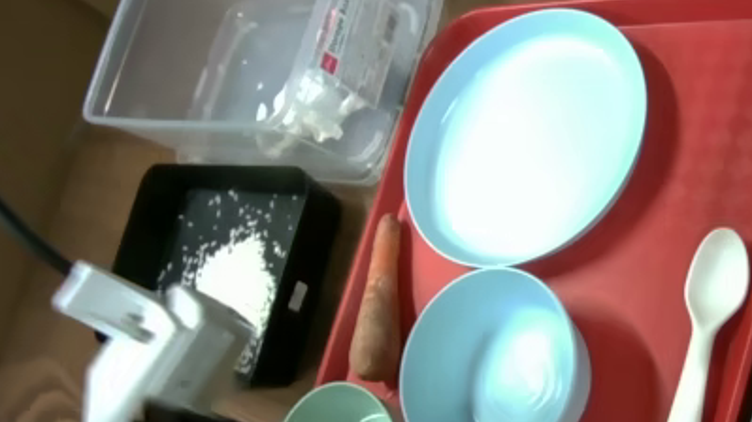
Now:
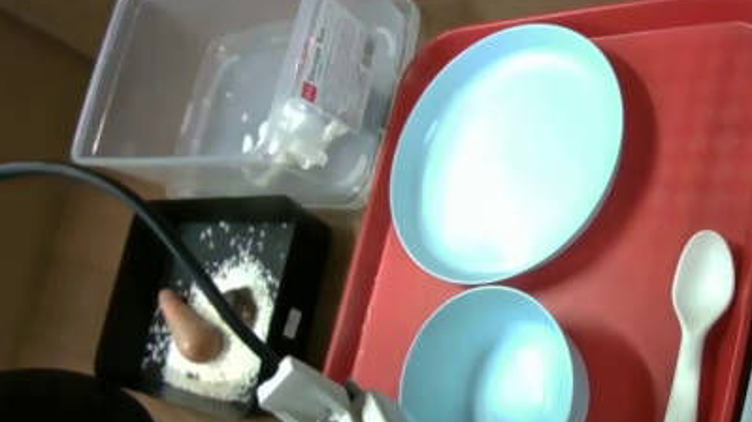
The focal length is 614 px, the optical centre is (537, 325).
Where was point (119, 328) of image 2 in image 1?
hidden
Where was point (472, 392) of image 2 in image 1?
[473, 375]
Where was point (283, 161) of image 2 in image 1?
[298, 132]
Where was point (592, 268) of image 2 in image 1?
[605, 259]
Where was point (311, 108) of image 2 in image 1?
[330, 80]
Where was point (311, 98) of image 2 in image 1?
[331, 70]
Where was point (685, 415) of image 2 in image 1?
[690, 411]
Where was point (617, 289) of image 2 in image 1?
[629, 281]
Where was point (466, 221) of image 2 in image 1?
[480, 204]
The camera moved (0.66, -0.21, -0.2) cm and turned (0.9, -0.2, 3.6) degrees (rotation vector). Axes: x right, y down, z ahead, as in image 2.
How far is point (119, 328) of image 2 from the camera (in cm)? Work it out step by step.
Match in image 1: hidden, so can't triangulate
Estimated depth ≈ 61.2 cm
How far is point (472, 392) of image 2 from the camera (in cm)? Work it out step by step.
Match in image 1: (473, 375)
Lens distortion: small
With the camera's turn undone = (473, 375) rotated by (-0.9, 0.2, -3.6) degrees = (479, 389)
Disparity in x = 479 − 472 = 7 px, too small to triangulate
Estimated depth ≈ 39.6 cm
